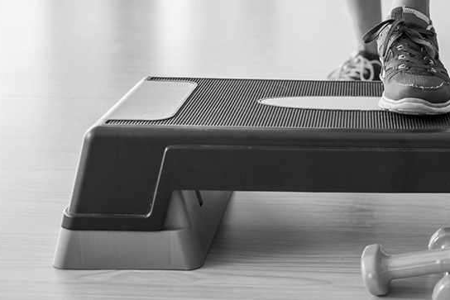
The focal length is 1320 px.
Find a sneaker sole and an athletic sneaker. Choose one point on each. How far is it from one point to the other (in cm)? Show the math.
Sneaker sole: at (417, 106), depth: about 176.3 cm
Athletic sneaker: at (411, 64), depth: about 184.9 cm
Difference across the image: about 6.1 cm
Depth difference = 184.9 - 176.3 = 8.6 cm
Total distance = sqrt(difference across the image^2 + depth difference^2) = sqrt(6.1^2 + 8.6^2) = 10.5 cm
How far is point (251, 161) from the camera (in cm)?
166.5
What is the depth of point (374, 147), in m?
1.676
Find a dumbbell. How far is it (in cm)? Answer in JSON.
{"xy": [421, 263], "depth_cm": 161.6}
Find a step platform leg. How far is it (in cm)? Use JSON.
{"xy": [150, 246], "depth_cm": 168.5}
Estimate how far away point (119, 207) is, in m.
1.670
